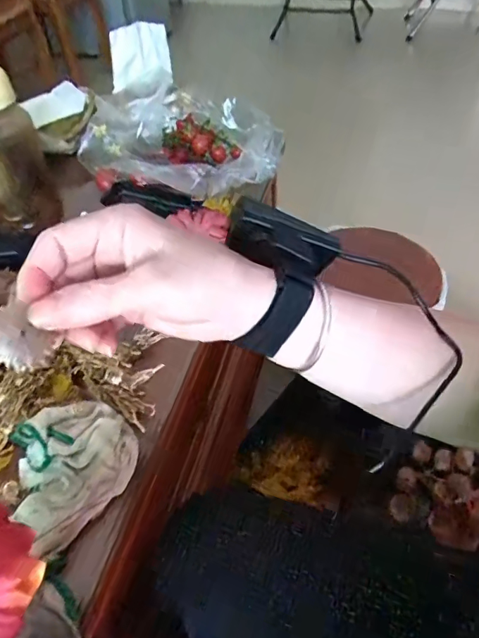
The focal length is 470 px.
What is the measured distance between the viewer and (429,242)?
1365 mm

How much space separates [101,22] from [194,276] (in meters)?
2.414

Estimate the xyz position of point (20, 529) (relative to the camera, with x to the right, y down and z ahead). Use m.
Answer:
(-0.105, 0.101, 0.225)

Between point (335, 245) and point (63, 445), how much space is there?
0.845ft

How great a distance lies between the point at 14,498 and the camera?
1.184 feet

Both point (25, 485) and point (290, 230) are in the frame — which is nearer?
point (290, 230)

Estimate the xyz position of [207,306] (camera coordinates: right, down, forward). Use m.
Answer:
(-0.018, -0.007, 0.266)

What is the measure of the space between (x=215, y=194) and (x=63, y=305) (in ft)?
1.385

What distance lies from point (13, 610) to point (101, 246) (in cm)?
17.3

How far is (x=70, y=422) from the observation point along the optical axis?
386 mm

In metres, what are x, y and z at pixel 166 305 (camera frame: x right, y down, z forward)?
(-0.040, -0.007, 0.255)

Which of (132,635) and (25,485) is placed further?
(132,635)

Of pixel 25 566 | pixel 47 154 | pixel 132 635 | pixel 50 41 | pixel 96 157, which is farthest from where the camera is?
pixel 50 41

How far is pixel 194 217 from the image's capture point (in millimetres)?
587

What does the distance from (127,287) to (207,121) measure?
1.719 ft

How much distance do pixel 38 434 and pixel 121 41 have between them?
0.546 meters

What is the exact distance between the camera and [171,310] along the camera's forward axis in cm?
25.9

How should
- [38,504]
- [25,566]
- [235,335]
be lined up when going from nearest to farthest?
[25,566] < [235,335] < [38,504]

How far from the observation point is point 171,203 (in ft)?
2.019

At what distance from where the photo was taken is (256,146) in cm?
67.3

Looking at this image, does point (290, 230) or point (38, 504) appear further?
point (38, 504)

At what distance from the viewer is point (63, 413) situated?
0.384m

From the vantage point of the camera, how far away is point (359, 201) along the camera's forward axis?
5.099 ft
